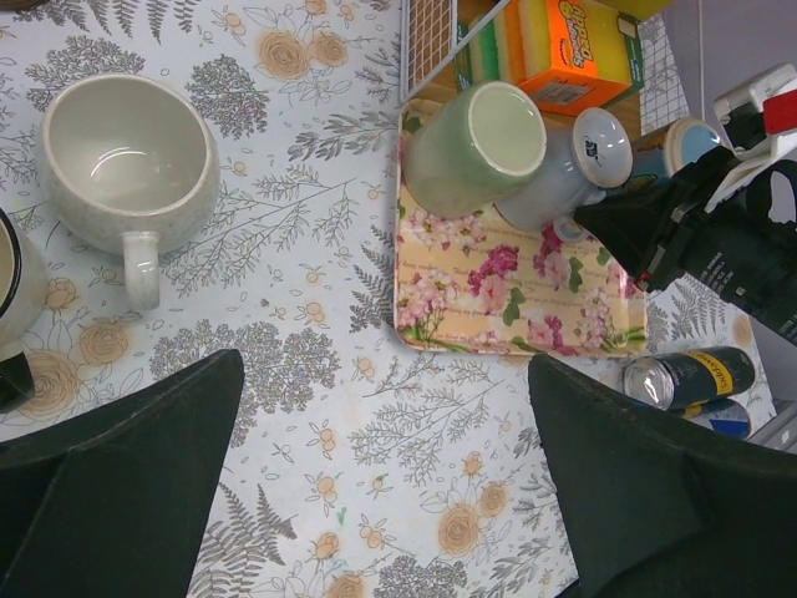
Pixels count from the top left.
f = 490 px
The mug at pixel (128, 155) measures 9.5 centimetres across.
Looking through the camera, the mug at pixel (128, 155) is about 32.6 centimetres away.
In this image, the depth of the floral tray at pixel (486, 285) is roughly 43.9 centimetres.
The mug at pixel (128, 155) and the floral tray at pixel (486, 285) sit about 29.8 centimetres from each other.
